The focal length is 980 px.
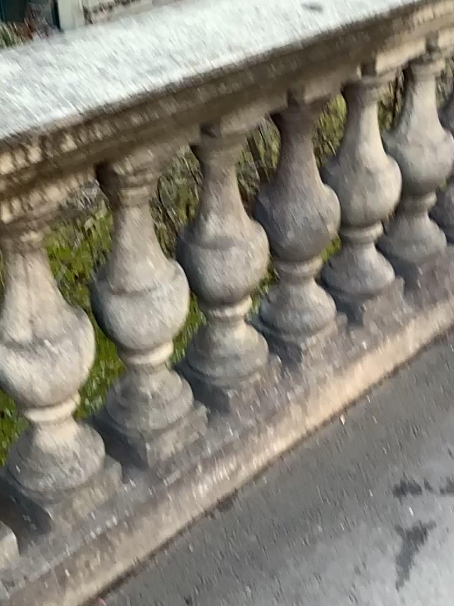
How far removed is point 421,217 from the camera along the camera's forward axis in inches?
107

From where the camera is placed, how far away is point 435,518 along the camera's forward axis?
2.21m

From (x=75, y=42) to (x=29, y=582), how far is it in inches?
39.4

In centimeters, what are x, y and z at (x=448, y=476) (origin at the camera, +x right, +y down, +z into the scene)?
(51, 40, 233)

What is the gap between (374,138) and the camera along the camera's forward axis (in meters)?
2.40

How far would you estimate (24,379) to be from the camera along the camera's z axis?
5.66 ft

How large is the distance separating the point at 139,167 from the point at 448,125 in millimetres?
1234

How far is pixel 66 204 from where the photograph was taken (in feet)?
5.39

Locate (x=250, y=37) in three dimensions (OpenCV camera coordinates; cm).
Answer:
(4, -48, 175)

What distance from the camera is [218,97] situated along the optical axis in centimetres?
171

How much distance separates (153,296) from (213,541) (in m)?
0.58

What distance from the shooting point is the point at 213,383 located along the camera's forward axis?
7.14 feet

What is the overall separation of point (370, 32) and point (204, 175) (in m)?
0.46

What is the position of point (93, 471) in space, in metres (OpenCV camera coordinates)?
(-0.26, 0.33, 1.95)

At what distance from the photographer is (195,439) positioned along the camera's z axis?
2122mm

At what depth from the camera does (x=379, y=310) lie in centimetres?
256
